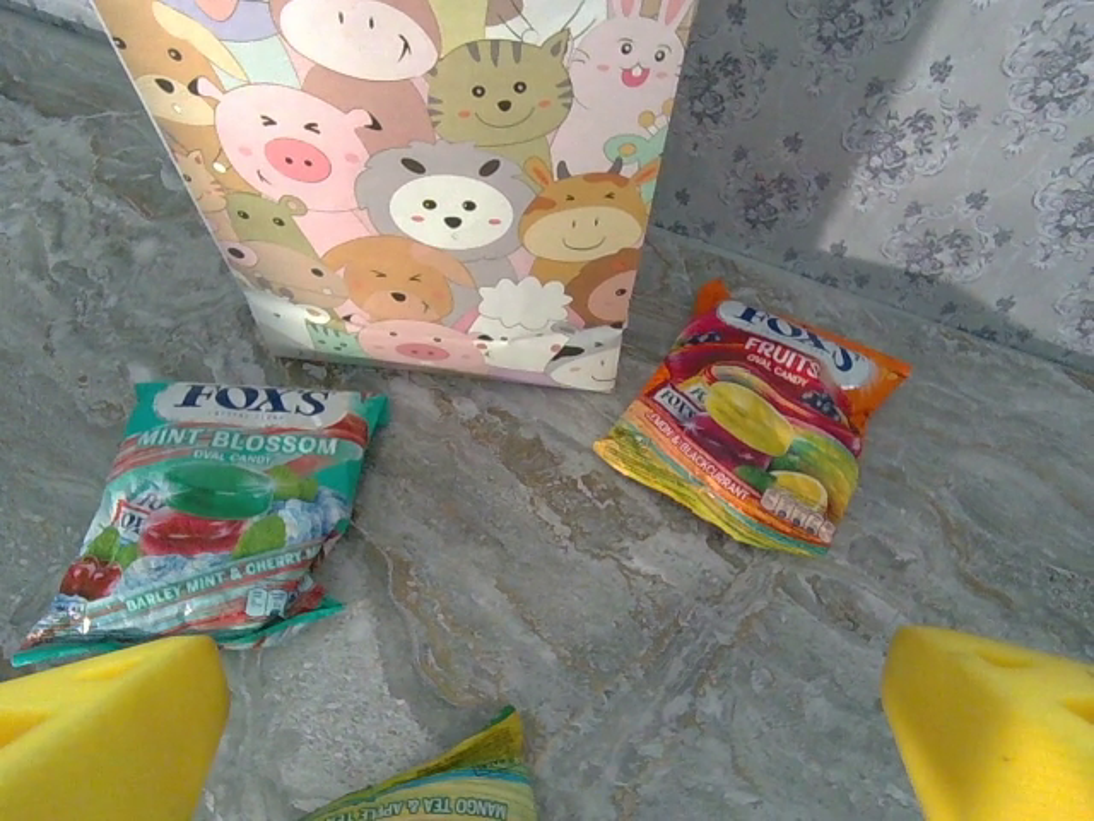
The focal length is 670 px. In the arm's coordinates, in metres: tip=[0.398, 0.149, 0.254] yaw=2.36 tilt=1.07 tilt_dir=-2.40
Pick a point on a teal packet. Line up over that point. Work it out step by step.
Teal packet: at (214, 515)
Going straight down, the gripper lands at: (517, 807)
Gap right in the image ~ -0.141 m
Gap up in the image ~ 0.115 m
Image right, in the arm's axes = (cos(yaw), sin(yaw)) = (cos(2.36), sin(2.36)) = (-0.710, 0.704)
Image up, in the arm's axes = (-sin(yaw), cos(yaw)) = (-0.704, -0.710)
Move = gap right * image right + gap up * image up = -0.141 * (-0.710, 0.704) + 0.115 * (-0.704, -0.710) = (0.019, -0.181) m
Goal = tip + move = (0.398, 0.149) + (0.019, -0.181) = (0.417, -0.032) m
Length of the move = sqrt(0.019**2 + (-0.181)**2) = 0.182 m
Already lined up (within 0.02 m)? 0.182 >= 0.02, so no
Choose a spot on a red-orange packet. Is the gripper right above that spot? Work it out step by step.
Red-orange packet: at (752, 419)
Going straight down, the gripper lands at: (517, 807)
Gap right in the image ~ 0.124 m
Gap up in the image ~ 0.179 m
Image right, in the arm's axes = (cos(yaw), sin(yaw)) = (cos(2.36), sin(2.36)) = (-0.710, 0.704)
Image up, in the arm's axes = (-sin(yaw), cos(yaw)) = (-0.704, -0.710)
Move = gap right * image right + gap up * image up = 0.124 * (-0.710, 0.704) + 0.179 * (-0.704, -0.710) = (-0.214, -0.040) m
Goal = tip + move = (0.398, 0.149) + (-0.214, -0.040) = (0.184, 0.109) m
Length of the move = sqrt((-0.214)**2 + (-0.040)**2) = 0.218 m
Lined up (within 0.02 m)? 0.218 >= 0.02, so no
